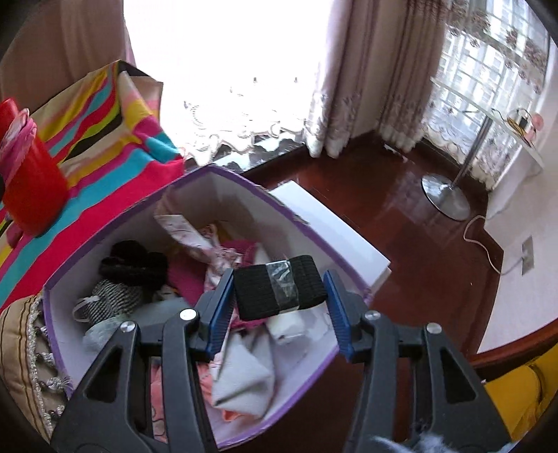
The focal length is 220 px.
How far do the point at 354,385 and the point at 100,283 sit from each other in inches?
32.29

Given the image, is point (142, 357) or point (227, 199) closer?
point (142, 357)

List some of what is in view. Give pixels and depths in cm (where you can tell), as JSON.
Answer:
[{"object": "black elastic roll", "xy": [254, 290], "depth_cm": 10.2}, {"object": "fringed cushion", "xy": [22, 350]}, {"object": "white lid", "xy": [331, 220], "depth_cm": 35.3}]

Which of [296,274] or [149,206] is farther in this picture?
[149,206]

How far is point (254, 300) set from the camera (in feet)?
0.327

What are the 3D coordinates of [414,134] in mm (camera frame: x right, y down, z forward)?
(900, -603, 1137)

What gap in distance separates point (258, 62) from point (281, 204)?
2.813ft

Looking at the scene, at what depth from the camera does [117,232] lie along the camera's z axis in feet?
0.680

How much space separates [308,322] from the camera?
0.255 metres

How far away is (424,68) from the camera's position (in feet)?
2.591

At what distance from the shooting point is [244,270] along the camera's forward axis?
0.108 m

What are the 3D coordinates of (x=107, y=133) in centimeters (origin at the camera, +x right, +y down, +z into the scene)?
(-39.3, -20.6, 34.3)

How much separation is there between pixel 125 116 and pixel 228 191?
27.1 centimetres

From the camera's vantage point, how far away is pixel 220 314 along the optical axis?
0.083m

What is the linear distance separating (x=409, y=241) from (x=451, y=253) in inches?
11.08

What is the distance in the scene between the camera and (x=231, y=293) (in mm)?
102

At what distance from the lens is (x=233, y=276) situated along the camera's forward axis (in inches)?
4.20

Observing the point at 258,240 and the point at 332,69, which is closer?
the point at 258,240
